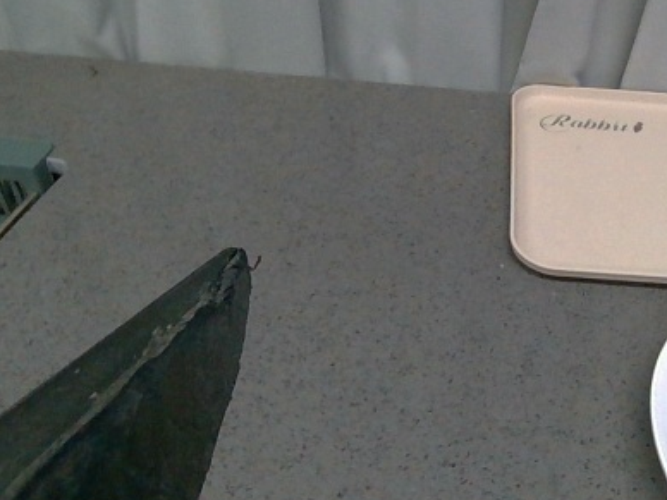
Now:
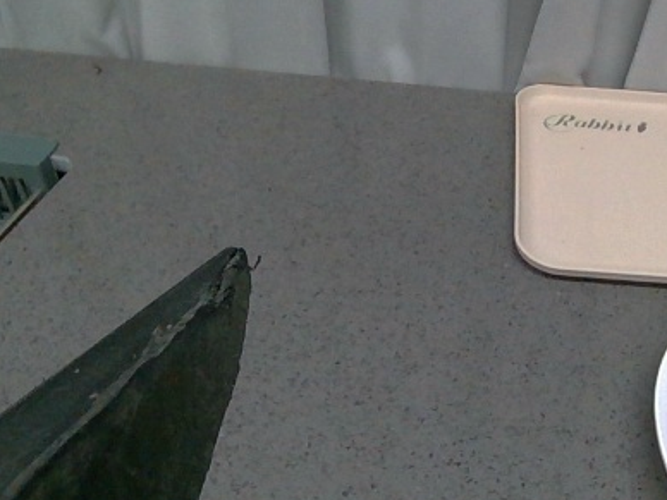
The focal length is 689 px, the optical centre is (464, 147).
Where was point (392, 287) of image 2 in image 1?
[388, 288]
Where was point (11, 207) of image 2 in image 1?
[6, 209]
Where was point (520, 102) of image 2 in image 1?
[515, 102]
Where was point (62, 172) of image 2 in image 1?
[57, 174]
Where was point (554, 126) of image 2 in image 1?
[550, 126]
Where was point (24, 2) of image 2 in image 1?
[20, 4]
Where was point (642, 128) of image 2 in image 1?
[638, 127]
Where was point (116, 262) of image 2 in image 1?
[111, 264]
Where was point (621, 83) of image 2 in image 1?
[617, 83]
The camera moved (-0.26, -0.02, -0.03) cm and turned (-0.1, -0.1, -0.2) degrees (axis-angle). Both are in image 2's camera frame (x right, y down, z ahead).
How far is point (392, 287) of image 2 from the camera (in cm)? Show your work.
In image 1: (388, 288)
Lens distortion: small
With the camera's turn undone = (388, 288) rotated by (0.1, 0.1, 0.2) degrees = (389, 286)
Parallax in x = 389 - 392 = -3 px, too small to triangulate
Estimated depth ~ 47.0 cm
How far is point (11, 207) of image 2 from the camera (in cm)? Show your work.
In image 1: (6, 209)
Lens distortion: small
With the camera's turn undone = (6, 209) rotated by (0.1, 0.1, 0.2) degrees = (8, 206)
Parallax in x = 8 - 11 = -3 px, too small to triangulate
Estimated depth ~ 59.1 cm
